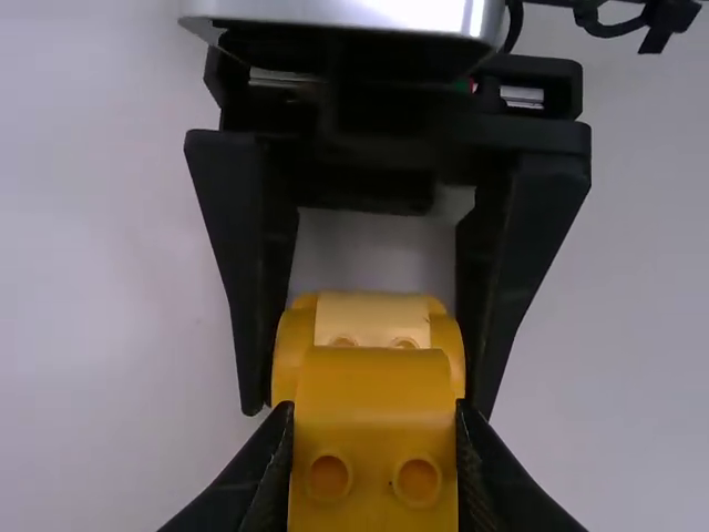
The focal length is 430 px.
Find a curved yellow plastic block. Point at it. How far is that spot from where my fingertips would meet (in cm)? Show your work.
Where the fingertips would meet: pixel (366, 427), depth ≈ 9.5 cm
Curved yellow plastic block: pixel (372, 409), depth ≈ 8.4 cm
Forward = object depth − fingertip depth = 8.4 − 9.5 = -1.1 cm
Right of the fingertips ≈ 0.1 cm
Down from the fingertips ≈ -0.7 cm
Distance = √(forward² + right² + down²) = √((-1.1)² + 0.1² + (-0.7)²) = 1.3 cm
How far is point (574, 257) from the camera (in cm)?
17.3
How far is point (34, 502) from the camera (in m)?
0.136
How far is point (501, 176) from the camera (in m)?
0.119
